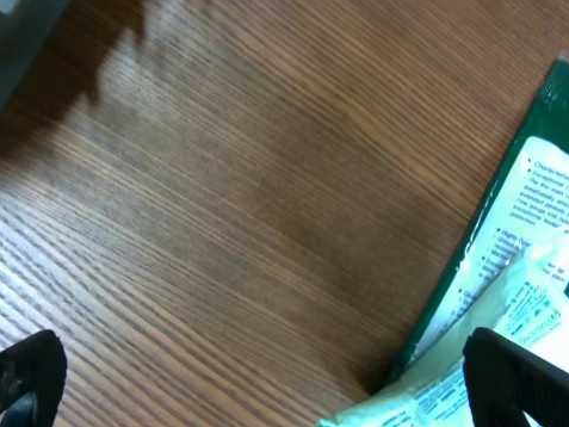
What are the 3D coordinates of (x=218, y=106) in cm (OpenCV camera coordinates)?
(-3.1, -4.9, 17.8)

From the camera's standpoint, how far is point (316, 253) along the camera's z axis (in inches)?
7.41

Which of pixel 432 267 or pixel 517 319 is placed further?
pixel 432 267

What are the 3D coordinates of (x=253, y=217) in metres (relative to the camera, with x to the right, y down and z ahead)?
(-0.015, 0.002, 0.184)

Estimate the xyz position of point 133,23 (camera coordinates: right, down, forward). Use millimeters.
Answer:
(-69, -86, 172)

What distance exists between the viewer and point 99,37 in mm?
172

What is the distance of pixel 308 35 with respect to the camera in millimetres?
179

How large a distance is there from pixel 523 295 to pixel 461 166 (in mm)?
64

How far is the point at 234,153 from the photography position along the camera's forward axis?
181mm

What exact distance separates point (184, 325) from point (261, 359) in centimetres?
4.2

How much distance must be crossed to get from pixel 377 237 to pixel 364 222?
0.033 feet

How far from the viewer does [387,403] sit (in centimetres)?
15.6

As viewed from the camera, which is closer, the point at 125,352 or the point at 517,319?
the point at 517,319

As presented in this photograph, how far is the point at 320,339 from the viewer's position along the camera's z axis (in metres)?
0.193

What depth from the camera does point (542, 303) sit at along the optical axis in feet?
0.512

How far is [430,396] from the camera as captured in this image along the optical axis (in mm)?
153

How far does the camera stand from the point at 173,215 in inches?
7.15

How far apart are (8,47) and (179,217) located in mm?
98

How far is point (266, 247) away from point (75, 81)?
0.383 ft

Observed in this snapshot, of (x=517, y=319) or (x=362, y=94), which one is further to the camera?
(x=362, y=94)

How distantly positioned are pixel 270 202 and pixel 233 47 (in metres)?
0.073
